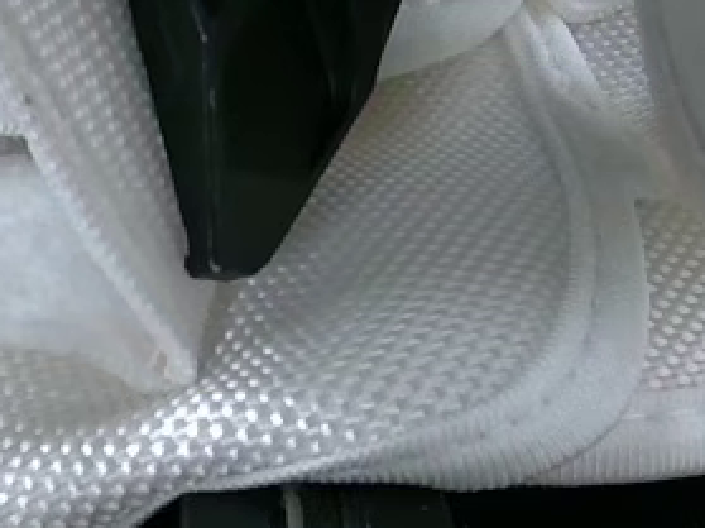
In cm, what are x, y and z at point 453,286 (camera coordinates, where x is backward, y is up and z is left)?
(-8.1, -0.2, -0.8)

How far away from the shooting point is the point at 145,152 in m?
0.07

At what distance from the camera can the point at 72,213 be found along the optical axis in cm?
6.8

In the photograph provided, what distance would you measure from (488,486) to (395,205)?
0.081 ft

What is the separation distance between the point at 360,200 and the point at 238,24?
26 millimetres

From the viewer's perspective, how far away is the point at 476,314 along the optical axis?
80 mm

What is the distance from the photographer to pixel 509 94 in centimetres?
9.5

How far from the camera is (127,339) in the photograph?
2.81 inches

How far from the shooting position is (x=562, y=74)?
0.10 meters

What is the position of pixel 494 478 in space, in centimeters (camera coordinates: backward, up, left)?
(-7.8, -1.6, -1.1)

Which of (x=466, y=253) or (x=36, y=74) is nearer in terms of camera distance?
(x=36, y=74)

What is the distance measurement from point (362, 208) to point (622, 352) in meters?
0.02

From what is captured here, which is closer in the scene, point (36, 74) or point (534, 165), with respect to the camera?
point (36, 74)

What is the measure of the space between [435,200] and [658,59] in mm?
20

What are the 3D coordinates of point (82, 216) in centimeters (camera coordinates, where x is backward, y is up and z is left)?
(-6.7, 0.3, 1.9)

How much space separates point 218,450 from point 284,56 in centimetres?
2.7

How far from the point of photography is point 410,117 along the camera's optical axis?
0.09m

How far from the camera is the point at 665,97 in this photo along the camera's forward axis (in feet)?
0.28

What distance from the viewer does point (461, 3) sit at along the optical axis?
95 millimetres

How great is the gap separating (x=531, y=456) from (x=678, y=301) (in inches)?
0.68
